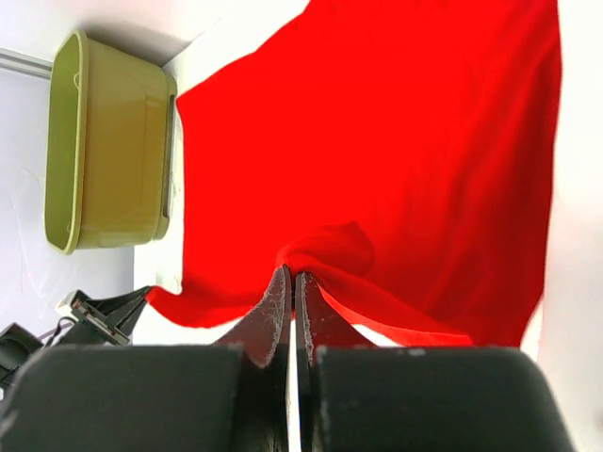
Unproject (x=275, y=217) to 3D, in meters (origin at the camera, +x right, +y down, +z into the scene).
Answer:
(-0.031, -0.011, 0.467)

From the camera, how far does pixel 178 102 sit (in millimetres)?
667

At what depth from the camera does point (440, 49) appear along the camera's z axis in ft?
1.02

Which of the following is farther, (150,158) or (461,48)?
(150,158)

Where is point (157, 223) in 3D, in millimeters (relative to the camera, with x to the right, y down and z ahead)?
(-269, -6, 697)

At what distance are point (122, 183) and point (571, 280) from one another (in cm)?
65.3

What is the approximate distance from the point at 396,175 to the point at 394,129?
43 millimetres

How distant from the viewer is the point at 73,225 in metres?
0.58

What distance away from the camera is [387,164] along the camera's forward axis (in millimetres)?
344

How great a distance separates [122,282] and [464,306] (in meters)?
0.83

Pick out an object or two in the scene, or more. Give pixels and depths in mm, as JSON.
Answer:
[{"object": "shirt", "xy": [396, 142], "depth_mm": 338}]

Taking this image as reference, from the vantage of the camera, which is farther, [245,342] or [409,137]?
[409,137]

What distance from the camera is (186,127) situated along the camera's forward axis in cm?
65.6

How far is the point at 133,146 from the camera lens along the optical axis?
639mm

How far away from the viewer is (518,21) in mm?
266

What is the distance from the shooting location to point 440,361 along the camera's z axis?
0.110 ft

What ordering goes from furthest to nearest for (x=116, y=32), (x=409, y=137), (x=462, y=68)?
(x=116, y=32), (x=409, y=137), (x=462, y=68)

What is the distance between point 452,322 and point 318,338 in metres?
0.23
